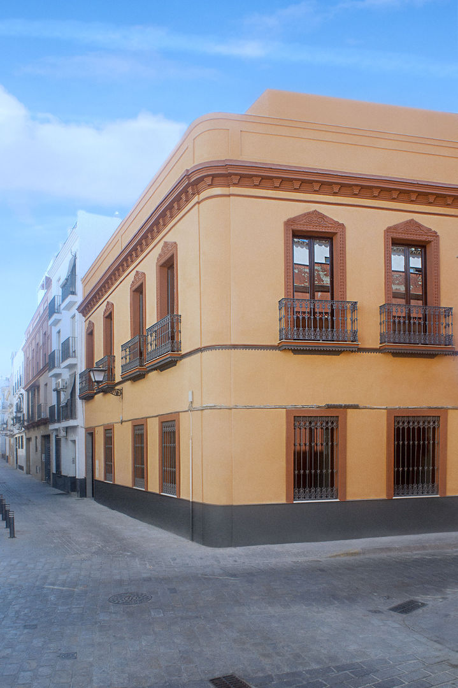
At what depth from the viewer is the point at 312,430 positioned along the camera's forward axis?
12766 millimetres

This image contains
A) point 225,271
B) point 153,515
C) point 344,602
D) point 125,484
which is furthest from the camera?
point 125,484

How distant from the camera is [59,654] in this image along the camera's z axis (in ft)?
21.4

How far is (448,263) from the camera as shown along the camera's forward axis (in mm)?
13758

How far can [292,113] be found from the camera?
13.4 meters

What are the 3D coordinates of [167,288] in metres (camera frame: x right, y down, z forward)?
(-1.52, -1.37, 15.65)

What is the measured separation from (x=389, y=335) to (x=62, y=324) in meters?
20.2

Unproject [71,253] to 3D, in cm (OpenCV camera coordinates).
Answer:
(-698, -400, 2814)

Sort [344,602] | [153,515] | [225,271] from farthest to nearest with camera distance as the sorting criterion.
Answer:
[153,515] → [225,271] → [344,602]

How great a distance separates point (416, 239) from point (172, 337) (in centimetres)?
571

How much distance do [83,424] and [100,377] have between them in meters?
7.15

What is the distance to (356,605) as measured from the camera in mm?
8156

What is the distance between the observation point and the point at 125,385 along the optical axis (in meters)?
18.8

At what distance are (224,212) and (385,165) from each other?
12.3 ft

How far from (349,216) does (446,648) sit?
8.85 metres

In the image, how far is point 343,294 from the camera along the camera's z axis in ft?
42.8

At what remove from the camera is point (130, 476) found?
58.9 feet

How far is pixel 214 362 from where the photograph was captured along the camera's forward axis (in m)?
12.4

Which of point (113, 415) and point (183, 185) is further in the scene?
point (113, 415)

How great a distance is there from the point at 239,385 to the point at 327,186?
4.54m

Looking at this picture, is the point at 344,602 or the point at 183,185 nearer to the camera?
the point at 344,602

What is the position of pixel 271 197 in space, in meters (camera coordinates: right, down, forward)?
(0.85, -2.95, 12.82)

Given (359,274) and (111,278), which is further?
(111,278)
